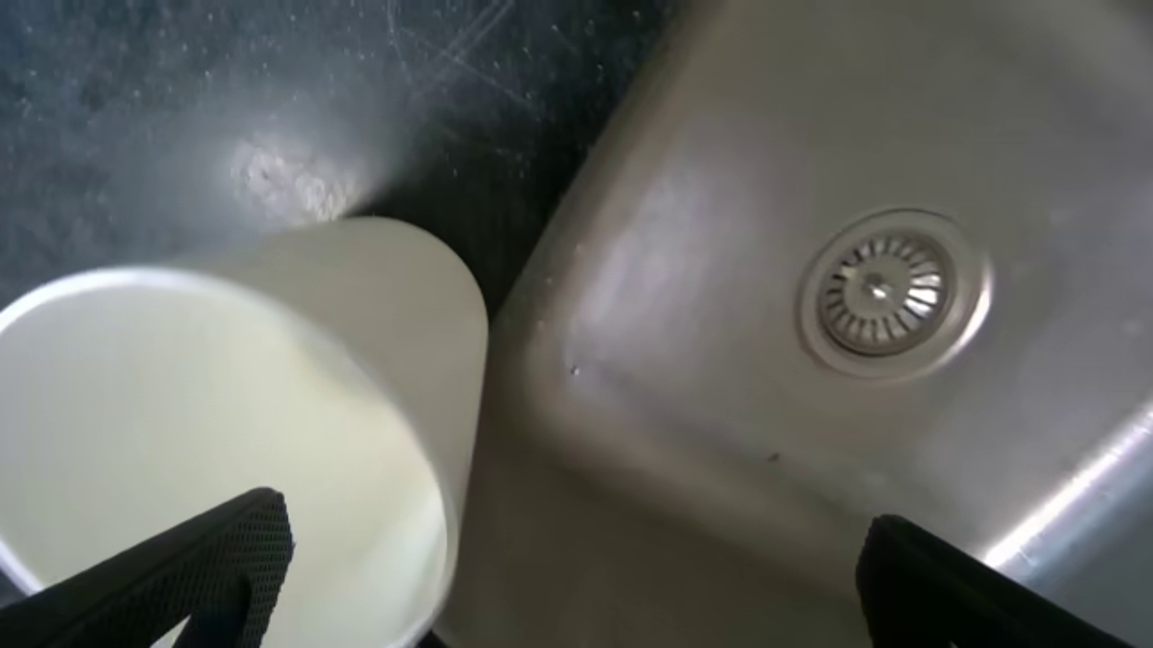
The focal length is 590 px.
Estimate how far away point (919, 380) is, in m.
0.375
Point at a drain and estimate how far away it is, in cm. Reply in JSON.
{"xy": [894, 296], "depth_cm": 36.0}
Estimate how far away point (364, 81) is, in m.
0.146
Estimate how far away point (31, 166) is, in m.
0.156
